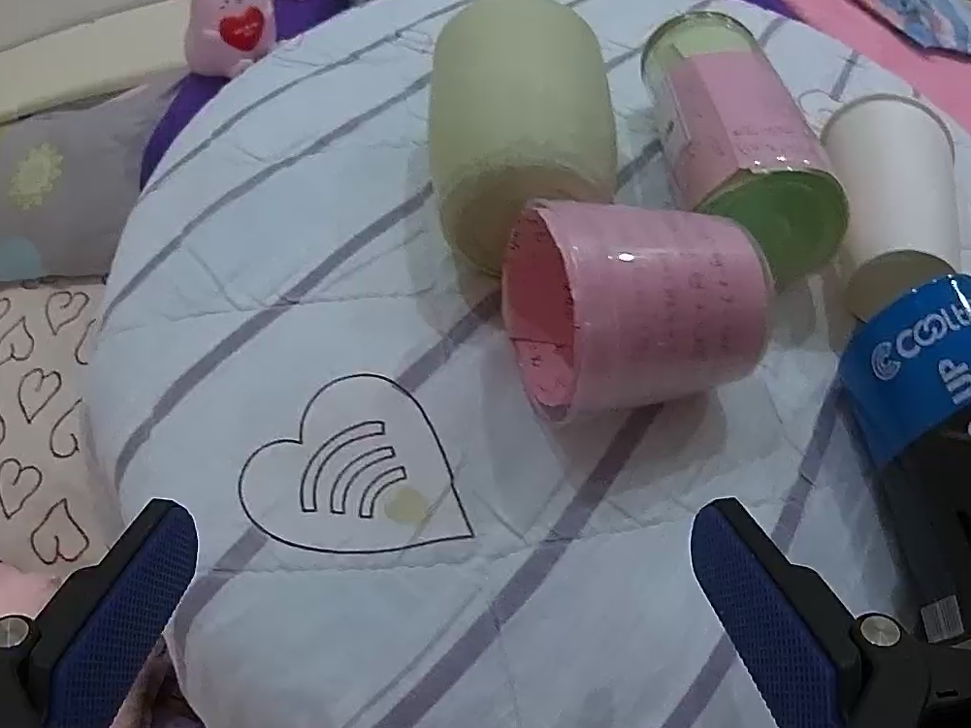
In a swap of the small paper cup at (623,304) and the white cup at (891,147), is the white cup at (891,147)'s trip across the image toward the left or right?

left

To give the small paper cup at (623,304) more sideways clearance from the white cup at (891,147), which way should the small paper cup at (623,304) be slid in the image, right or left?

left

